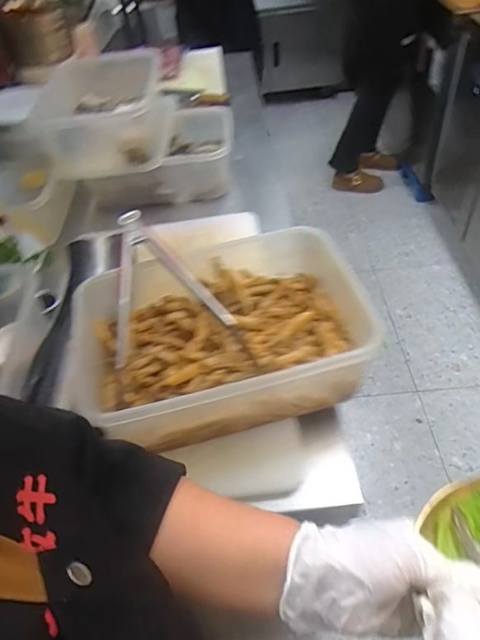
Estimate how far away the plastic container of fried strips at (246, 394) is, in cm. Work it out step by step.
Edge pixels: (71, 385), (374, 307)
Real size ≈ 41.0 cm
Size in the image = sqrt((374 - 71)^2 + (385 - 307)^2) = 313 px
Focal length ≈ 480 px
Distance from the camera = focal length * real size / size in the image = 480 * 41.0 / 313 = 62.9 cm
